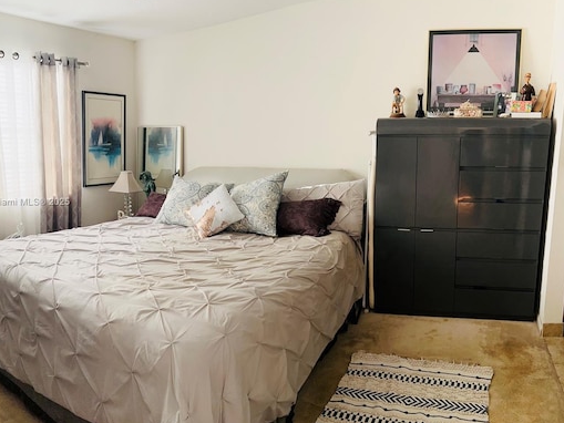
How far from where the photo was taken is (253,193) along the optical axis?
3.55m

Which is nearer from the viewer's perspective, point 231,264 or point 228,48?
point 231,264

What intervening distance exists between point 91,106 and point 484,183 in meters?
3.69

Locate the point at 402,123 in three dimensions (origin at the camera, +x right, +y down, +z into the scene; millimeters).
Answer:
(882, -644, 3487)

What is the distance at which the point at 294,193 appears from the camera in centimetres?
379

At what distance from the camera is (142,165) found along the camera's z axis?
5.24m

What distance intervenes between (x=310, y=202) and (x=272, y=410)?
6.02 ft

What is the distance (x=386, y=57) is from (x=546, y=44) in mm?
1176

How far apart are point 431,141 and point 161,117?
9.46 ft

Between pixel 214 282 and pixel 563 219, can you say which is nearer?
pixel 214 282

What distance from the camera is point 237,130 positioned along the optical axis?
458cm

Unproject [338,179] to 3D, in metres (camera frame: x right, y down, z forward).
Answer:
(0.47, -0.26, 3.99)

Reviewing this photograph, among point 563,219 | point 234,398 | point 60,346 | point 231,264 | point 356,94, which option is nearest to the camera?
point 234,398

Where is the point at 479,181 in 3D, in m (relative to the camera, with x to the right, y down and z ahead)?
(1.41, -0.22, 3.43)

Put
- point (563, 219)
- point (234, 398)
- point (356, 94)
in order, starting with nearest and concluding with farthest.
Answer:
1. point (234, 398)
2. point (563, 219)
3. point (356, 94)

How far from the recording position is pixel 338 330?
3.02 meters

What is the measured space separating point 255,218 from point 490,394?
181 cm

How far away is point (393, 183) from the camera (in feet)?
11.7

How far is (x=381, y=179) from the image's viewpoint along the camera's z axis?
141 inches

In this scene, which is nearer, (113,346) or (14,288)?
(113,346)

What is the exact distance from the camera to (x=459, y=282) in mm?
3562

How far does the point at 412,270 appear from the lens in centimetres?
362

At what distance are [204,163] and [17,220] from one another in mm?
1755
